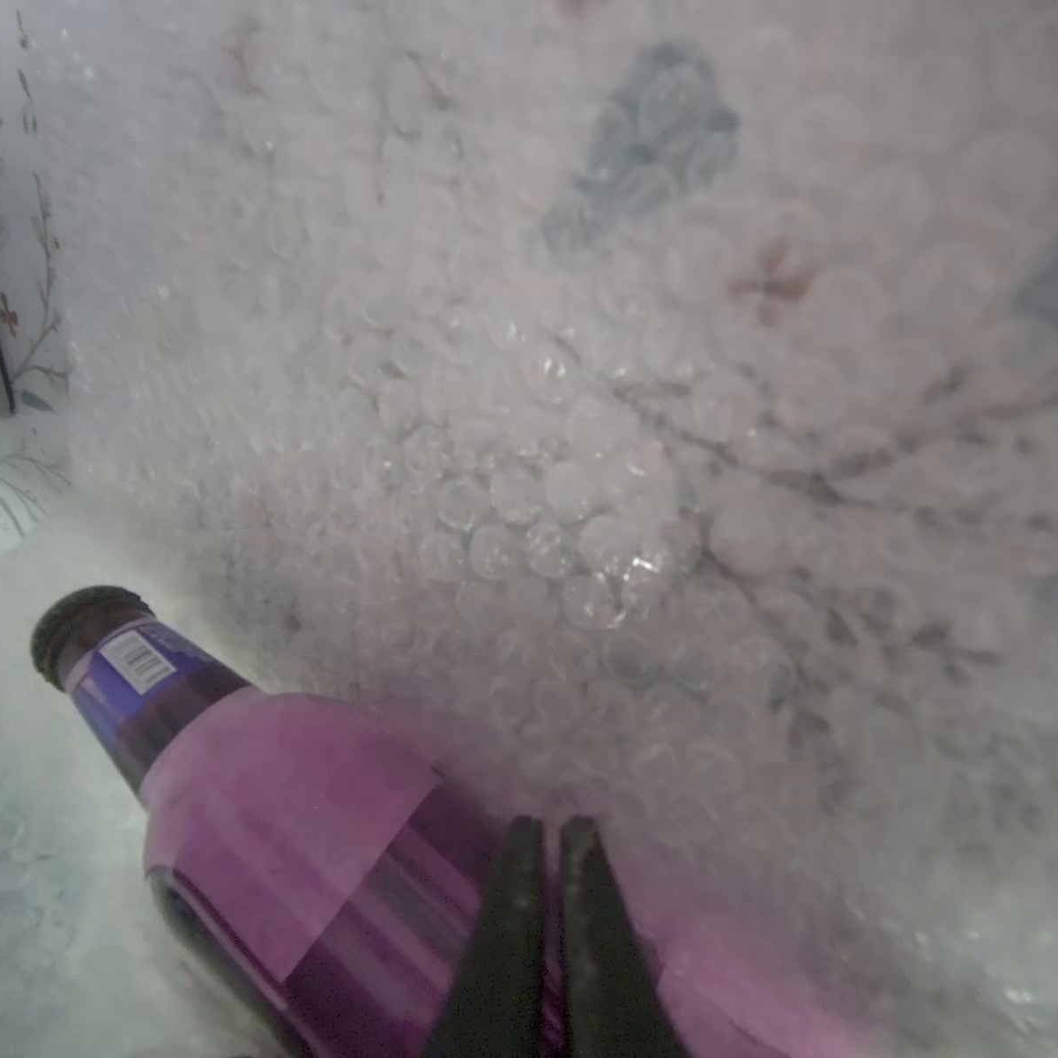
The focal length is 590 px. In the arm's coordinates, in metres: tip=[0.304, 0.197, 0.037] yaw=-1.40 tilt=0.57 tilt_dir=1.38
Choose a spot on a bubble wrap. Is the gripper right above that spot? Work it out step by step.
Bubble wrap: at (762, 402)
Spot straight below the gripper: (622, 765)
Gap right in the image ≈ 0.021 m
Gap up in the image ≈ 0.066 m
Image right, in the arm's axes = (cos(yaw), sin(yaw)) = (cos(-1.40), sin(-1.40)) = (0.170, -0.985)
Image up, in the arm's axes = (-sin(yaw), cos(yaw)) = (0.985, 0.170)
Move = gap right × image right + gap up × image up = 0.021 × (0.170, -0.985) + 0.066 × (0.985, 0.170) = (0.069, -0.009) m
Target = tip + move = (0.304, 0.197) + (0.069, -0.009) = (0.373, 0.188) m
Length of the move = √(0.069² + (-0.009)²) = 0.070 m
Lined up (within 0.02 m)? 0.070 ≥ 0.02, so no
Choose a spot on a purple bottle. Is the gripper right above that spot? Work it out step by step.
Purple bottle: at (321, 853)
Spot straight below the gripper: (622, 765)
Gap right in the image ≈ -0.037 m
Gap up in the image ≈ -0.005 m
Image right, in the arm's axes = (cos(yaw), sin(yaw)) = (cos(-1.40), sin(-1.40)) = (0.170, -0.985)
Image up, in the arm's axes = (-sin(yaw), cos(yaw)) = (0.985, 0.170)
Move = gap right × image right + gap up × image up = -0.037 × (0.170, -0.985) + (-0.005) × (0.985, 0.170) = (-0.011, 0.036) m
Target = tip + move = (0.304, 0.197) + (-0.011, 0.036) = (0.293, 0.233) m
Length of the move = √((-0.011)² + 0.036²) = 0.038 m
Lined up (within 0.02 m)? 0.038 ≥ 0.02, so no
